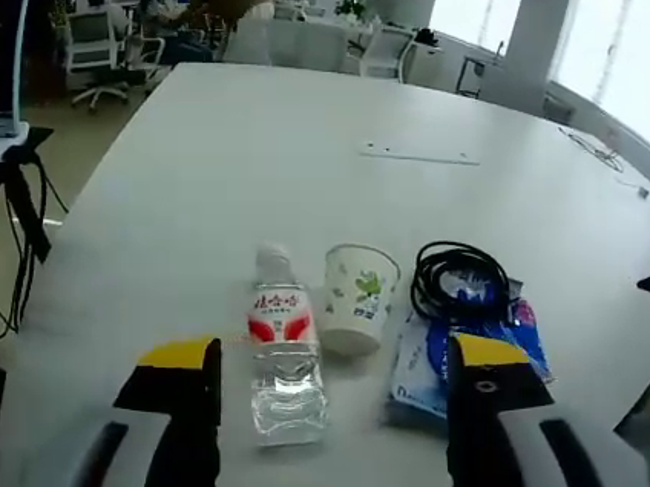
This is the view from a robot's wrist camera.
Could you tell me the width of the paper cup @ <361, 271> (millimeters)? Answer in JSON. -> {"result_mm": 52}
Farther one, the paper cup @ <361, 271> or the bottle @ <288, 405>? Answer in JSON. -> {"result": "paper cup"}
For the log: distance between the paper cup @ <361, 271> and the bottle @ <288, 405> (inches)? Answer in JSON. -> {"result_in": 4.7}
